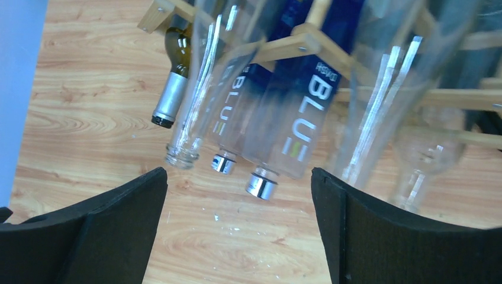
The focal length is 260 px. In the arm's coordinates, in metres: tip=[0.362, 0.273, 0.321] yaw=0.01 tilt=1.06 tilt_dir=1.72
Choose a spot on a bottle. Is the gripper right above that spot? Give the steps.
Bottle: pixel (283, 133)
Spot straight below the gripper: (273, 179)
Offset right in the image ≈ 0.014 m
Offset up in the image ≈ 0.048 m
Image right, in the arm's axes = (cos(yaw), sin(yaw)) = (cos(0.01), sin(0.01)) = (1.000, 0.010)
Image up, in the arm's axes = (-sin(yaw), cos(yaw)) = (-0.010, 1.000)
Move = offset right × image right + offset up × image up = 0.014 × (1.000, 0.010) + 0.048 × (-0.010, 1.000) = (0.014, 0.048) m
Target = tip + move = (0.362, 0.273) + (0.014, 0.048) = (0.376, 0.321) m
Distance to move = √(0.014² + 0.048²) = 0.050 m
Lined up (within 0.02 m)? 0.050 ≥ 0.02, so no
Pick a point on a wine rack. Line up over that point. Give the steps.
Wine rack: pixel (307, 41)
Spot straight below the gripper: (273, 179)
Offset right in the image ≈ 0.042 m
Offset up in the image ≈ 0.111 m
Image right, in the arm's axes = (cos(yaw), sin(yaw)) = (cos(0.01), sin(0.01)) = (1.000, 0.010)
Image up, in the arm's axes = (-sin(yaw), cos(yaw)) = (-0.010, 1.000)
Move = offset right × image right + offset up × image up = 0.042 × (1.000, 0.010) + 0.111 × (-0.010, 1.000) = (0.041, 0.111) m
Target = tip + move = (0.362, 0.273) + (0.041, 0.111) = (0.403, 0.384) m
Distance to move = √(0.041² + 0.111²) = 0.118 m
Lined up to begin with (within 0.02 m)? 0.118 ≥ 0.02, so no
